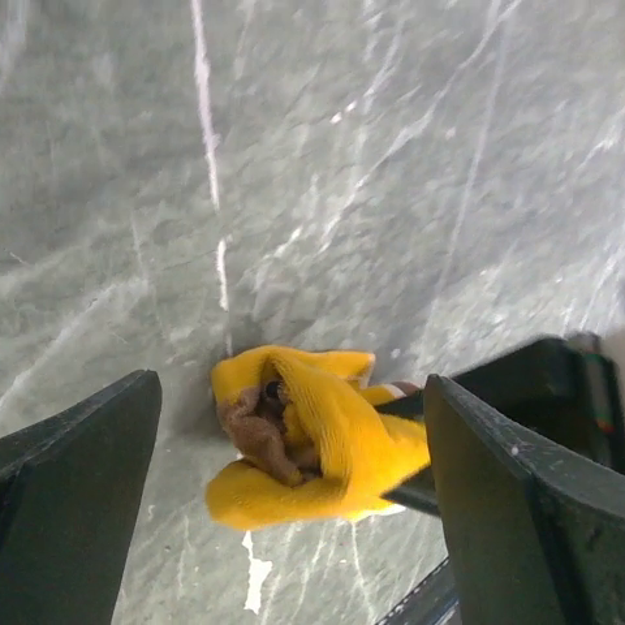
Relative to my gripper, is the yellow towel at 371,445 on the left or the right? right
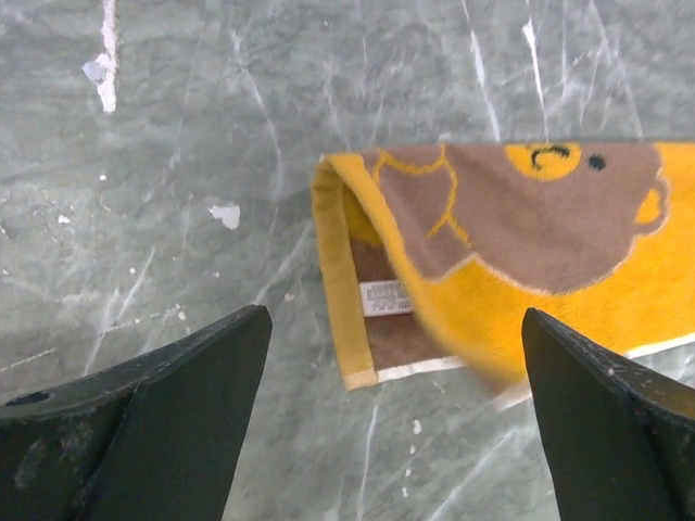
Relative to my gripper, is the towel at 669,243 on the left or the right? right
